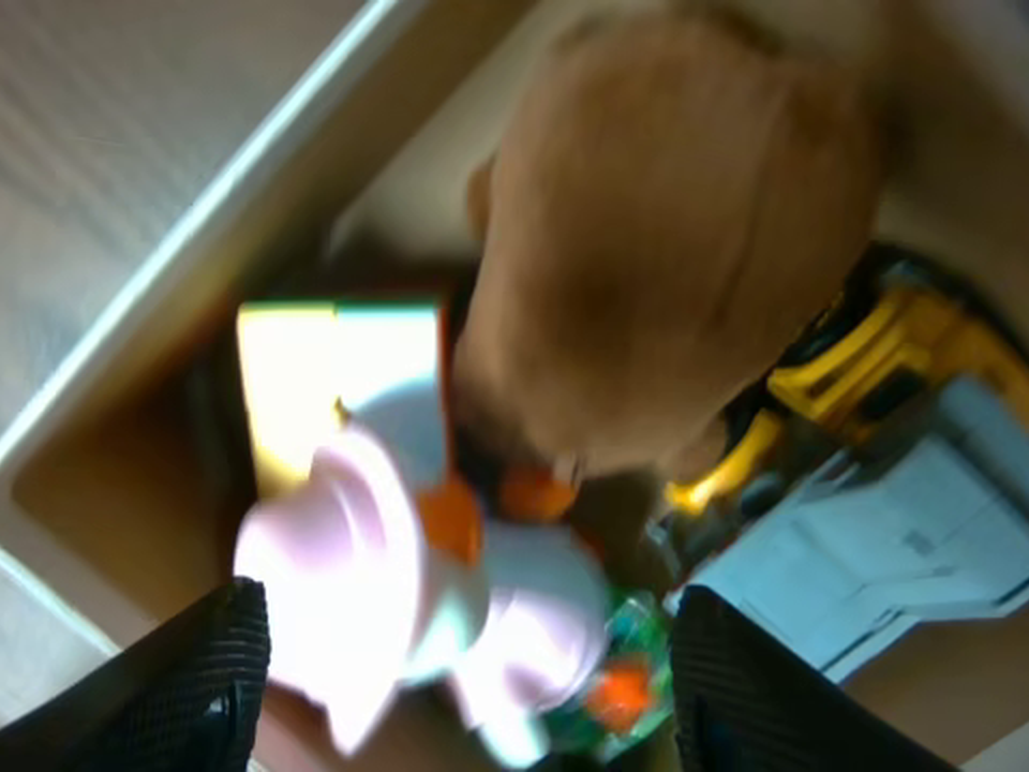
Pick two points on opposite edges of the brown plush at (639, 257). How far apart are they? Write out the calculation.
Real size ~ 10.1 cm
Opposite edges: (511, 460), (774, 45)
Size in the image = sqrt((774 - 511)**2 + (460 - 45)**2) = 491 px
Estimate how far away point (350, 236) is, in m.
0.21
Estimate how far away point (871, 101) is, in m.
0.13
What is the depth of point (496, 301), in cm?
15.1
